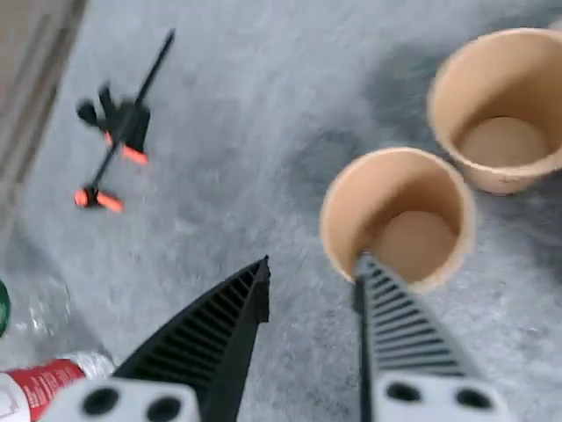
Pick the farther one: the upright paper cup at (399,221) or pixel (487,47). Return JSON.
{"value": "upright paper cup at (399,221)"}

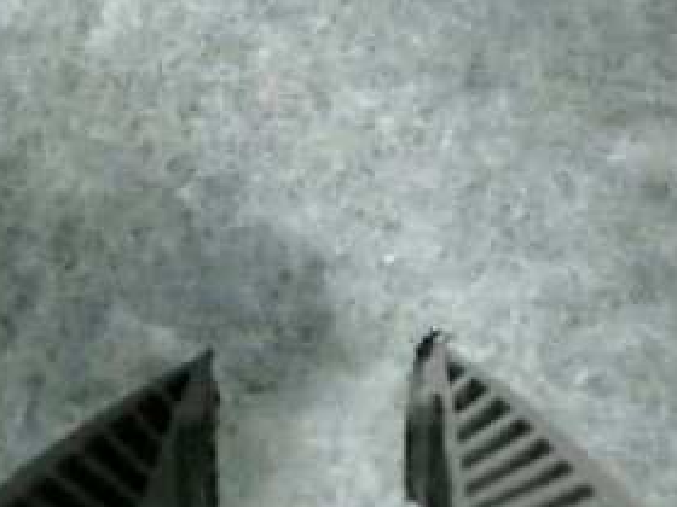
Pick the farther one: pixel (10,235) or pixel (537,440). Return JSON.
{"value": "pixel (10,235)"}

